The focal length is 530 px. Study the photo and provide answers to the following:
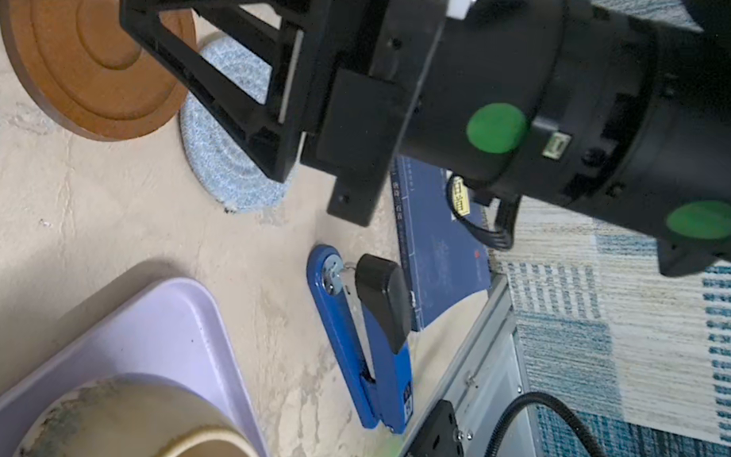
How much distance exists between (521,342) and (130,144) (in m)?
0.618

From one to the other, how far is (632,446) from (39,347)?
0.722 meters

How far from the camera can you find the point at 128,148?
0.835 feet

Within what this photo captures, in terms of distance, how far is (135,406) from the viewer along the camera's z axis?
0.187 m

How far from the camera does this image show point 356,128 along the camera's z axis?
152 millimetres

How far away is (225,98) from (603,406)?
27.49 inches

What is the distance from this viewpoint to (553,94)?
0.164 metres

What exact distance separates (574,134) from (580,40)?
0.080ft

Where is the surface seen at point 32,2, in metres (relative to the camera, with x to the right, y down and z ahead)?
(-0.144, -0.093, 0.200)

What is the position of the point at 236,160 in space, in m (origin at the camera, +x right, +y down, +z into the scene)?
(-0.080, -0.039, 0.317)

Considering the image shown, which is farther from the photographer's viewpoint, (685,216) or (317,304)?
(317,304)

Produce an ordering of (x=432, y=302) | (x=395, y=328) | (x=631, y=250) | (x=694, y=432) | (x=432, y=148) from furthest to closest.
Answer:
1. (x=694, y=432)
2. (x=631, y=250)
3. (x=432, y=302)
4. (x=395, y=328)
5. (x=432, y=148)

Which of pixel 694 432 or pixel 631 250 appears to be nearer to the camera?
pixel 631 250

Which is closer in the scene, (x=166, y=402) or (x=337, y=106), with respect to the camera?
(x=337, y=106)

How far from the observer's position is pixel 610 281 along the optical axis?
0.674 metres

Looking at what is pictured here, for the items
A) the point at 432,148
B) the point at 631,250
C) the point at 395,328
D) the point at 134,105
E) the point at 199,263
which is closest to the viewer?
the point at 432,148

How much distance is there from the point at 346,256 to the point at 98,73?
0.242 meters

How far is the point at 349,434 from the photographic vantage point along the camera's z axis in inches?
16.96

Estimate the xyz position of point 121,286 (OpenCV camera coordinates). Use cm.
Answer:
(-12.4, 2.9, 25.3)

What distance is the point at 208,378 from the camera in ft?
0.996

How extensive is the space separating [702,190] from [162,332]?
0.754 feet

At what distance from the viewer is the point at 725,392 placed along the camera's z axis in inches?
26.51

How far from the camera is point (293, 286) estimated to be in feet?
1.221
